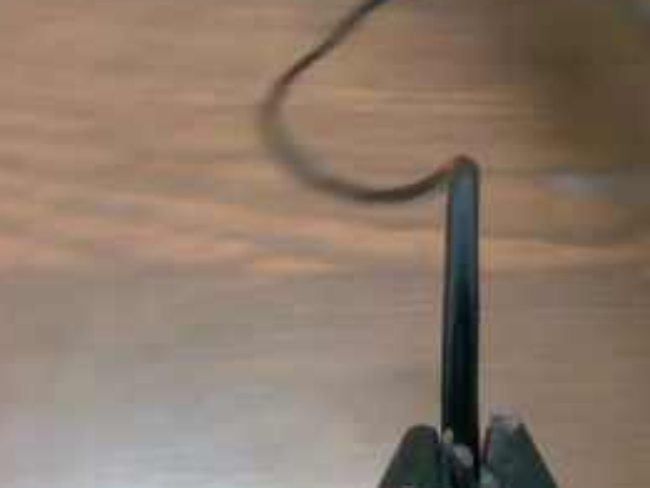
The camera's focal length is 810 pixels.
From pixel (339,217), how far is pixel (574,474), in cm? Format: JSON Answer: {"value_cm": 16.1}
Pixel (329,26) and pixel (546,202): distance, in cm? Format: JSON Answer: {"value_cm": 13.7}
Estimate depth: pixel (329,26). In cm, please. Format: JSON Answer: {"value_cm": 39.8}
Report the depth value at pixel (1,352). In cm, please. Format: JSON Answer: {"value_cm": 38.0}
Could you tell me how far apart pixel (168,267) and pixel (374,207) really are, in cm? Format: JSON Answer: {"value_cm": 9.8}
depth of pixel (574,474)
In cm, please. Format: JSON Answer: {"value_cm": 36.3}
